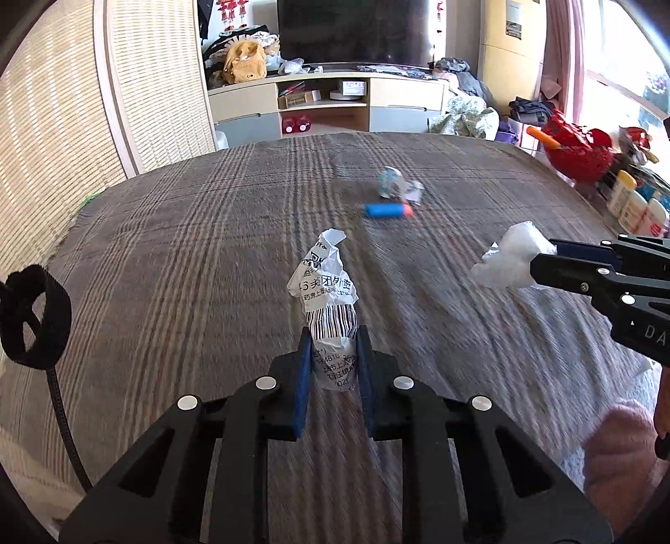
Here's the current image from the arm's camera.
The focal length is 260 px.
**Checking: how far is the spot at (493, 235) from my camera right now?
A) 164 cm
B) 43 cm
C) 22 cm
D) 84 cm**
C

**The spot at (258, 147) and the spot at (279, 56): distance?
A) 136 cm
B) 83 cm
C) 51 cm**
A

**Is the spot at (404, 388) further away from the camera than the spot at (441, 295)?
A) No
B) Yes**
A

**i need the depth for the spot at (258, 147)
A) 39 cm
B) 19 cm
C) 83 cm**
A

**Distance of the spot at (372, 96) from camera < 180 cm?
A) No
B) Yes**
B

